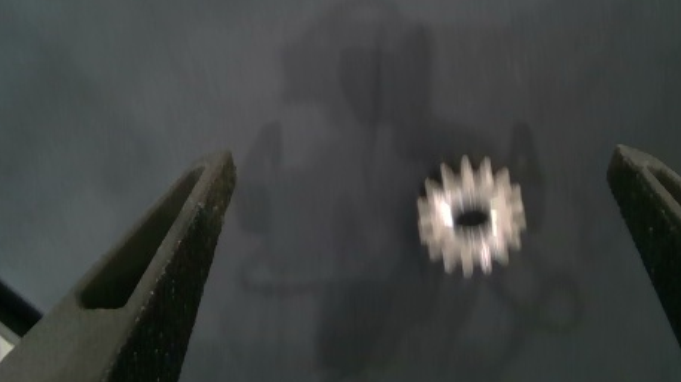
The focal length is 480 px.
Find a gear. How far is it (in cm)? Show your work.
Location: (470, 205)
Endpoints: (461, 160), (479, 265)
Apparent size = √((479 − 461)² + (265 − 160)²) = 107 px
Actual size ≈ 4.3 cm
Depth = focal length × actual size / apparent size = 480 × 4.3 / 107 = 19.3 cm
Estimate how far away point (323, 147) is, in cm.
20.5
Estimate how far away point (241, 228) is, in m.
0.21
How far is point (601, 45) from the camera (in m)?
0.19
